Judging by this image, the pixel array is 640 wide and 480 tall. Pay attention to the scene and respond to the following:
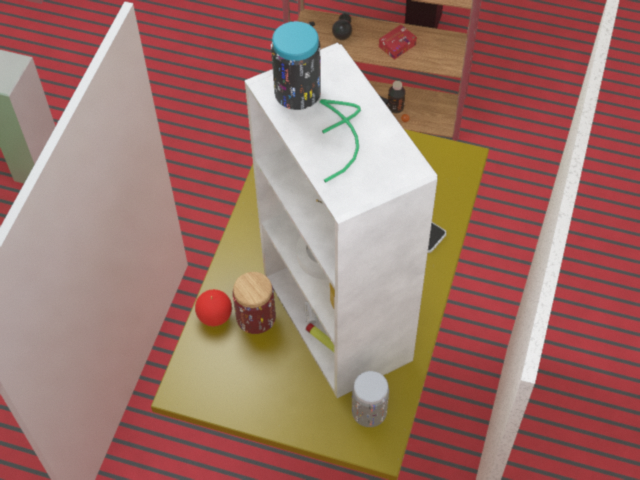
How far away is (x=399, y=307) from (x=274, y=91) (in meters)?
0.48

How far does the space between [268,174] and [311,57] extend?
0.33 metres

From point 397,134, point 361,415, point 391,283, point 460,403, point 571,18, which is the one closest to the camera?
point 397,134

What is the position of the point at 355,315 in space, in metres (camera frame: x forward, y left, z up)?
(1.973, -0.063, -0.134)

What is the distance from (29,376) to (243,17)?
197.6 centimetres

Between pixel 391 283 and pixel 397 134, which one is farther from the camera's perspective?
pixel 391 283

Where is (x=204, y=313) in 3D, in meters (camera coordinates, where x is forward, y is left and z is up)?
(2.266, 0.236, -0.150)

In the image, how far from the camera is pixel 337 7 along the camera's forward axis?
4087mm

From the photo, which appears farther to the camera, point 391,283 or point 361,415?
point 361,415

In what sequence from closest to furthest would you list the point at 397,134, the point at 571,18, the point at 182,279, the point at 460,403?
1. the point at 397,134
2. the point at 460,403
3. the point at 182,279
4. the point at 571,18

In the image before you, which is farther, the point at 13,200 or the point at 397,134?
the point at 13,200

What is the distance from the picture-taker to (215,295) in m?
2.28

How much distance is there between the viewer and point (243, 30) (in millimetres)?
4030

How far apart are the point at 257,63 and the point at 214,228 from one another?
0.71 m

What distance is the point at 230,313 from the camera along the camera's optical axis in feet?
7.52

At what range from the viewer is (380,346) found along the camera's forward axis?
83.98 inches

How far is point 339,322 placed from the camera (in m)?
1.96

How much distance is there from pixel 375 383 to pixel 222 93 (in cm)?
197.7

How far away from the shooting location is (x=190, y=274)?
3472 mm

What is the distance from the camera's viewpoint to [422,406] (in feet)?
10.57

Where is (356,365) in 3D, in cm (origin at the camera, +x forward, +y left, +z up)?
(214.7, -7.1, -24.3)

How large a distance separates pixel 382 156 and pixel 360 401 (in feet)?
1.83

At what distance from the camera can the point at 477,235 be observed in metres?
3.54
